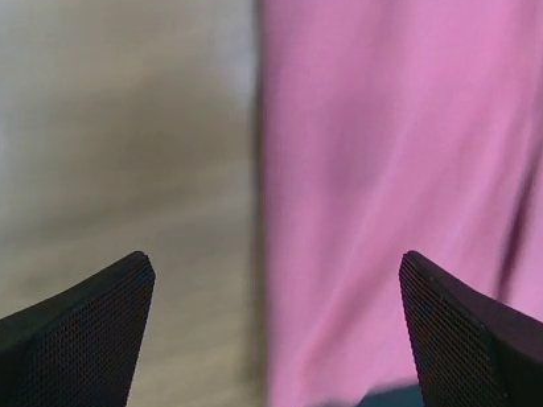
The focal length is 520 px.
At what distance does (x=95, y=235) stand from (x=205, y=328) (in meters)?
0.065

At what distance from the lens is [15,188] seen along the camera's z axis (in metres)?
0.181

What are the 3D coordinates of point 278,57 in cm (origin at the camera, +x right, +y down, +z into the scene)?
(0.3, -5.3, 18.8)

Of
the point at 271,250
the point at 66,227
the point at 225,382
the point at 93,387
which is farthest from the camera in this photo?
the point at 225,382

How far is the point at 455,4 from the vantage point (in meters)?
0.199

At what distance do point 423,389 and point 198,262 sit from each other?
113 mm

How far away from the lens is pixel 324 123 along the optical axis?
205 mm

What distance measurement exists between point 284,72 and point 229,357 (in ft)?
0.428

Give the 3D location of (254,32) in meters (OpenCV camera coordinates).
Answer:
(-0.006, -0.060, 0.182)

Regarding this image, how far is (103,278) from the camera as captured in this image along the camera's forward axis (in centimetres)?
12.3

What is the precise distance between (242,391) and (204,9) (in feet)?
0.568

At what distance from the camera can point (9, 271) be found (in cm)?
19.2

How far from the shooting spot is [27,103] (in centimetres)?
17.2

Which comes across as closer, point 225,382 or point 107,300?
point 107,300

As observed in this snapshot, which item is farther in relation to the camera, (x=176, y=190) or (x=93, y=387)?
(x=176, y=190)

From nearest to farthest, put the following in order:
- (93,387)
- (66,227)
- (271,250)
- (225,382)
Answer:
(93,387) < (66,227) < (271,250) < (225,382)

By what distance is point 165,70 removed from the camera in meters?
0.179

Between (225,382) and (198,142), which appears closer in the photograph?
(198,142)

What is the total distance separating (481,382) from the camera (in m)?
0.084

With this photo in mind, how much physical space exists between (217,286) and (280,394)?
0.075m

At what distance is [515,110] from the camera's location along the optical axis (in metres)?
0.230

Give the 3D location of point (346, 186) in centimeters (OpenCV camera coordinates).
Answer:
(3.2, -0.7, 22.0)
